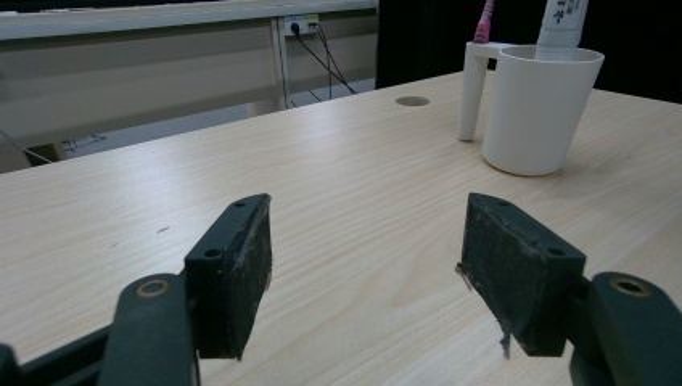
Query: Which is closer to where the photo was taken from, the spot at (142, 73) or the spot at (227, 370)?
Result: the spot at (227, 370)
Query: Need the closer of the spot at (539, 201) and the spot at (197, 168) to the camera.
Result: the spot at (539, 201)
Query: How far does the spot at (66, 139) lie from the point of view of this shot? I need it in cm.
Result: approximately 125 centimeters
